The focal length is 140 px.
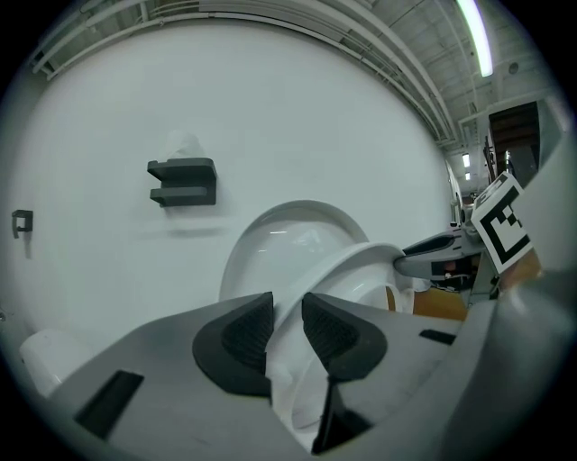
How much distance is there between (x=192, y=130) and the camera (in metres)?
0.33

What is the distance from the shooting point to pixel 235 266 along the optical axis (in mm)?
190

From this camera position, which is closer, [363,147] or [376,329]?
[376,329]

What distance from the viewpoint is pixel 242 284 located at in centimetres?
19.9

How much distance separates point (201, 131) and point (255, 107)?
0.22 meters

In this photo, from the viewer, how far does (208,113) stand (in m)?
0.34

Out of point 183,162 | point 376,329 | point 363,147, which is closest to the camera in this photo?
point 376,329

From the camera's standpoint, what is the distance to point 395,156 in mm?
709

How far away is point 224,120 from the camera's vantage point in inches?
14.35

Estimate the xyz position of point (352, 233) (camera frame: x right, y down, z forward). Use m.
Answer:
(0.153, 0.010, 0.299)

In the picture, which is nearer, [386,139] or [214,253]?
[214,253]

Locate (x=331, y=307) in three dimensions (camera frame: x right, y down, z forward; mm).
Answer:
(27, 48, 74)

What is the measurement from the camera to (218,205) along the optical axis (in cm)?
36.5

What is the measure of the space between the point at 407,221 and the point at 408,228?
0.137ft

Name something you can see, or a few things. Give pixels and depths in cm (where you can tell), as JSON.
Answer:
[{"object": "upright lid", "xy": [288, 230], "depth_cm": 25.2}, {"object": "toilet seat", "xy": [353, 267]}]

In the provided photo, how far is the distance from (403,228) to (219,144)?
1003mm

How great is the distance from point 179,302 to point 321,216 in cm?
46.0

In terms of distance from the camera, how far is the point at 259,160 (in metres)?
0.41
